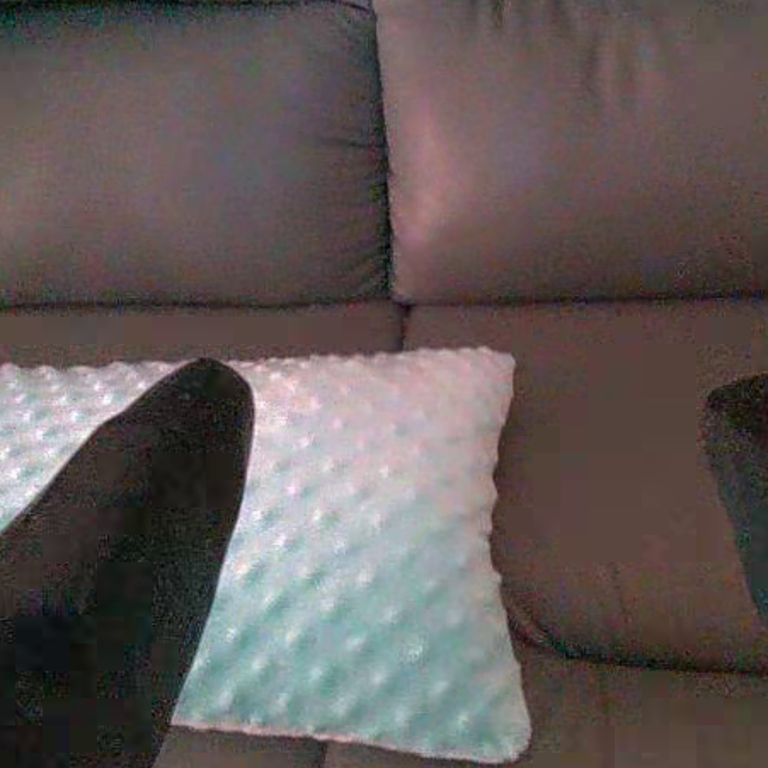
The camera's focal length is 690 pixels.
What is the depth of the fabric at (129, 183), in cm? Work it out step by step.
True size ≈ 25.2 cm
Opposite edges: (121, 6), (135, 302)
Size in pixels = √((135 − 121)² + (302 − 6)²) = 296 px
Depth = focal length × true size ÷ size in pixels = 690 × 25.2 ÷ 296 = 58.7 cm
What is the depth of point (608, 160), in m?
0.544
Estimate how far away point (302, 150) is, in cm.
58.9
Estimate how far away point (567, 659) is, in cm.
39.0
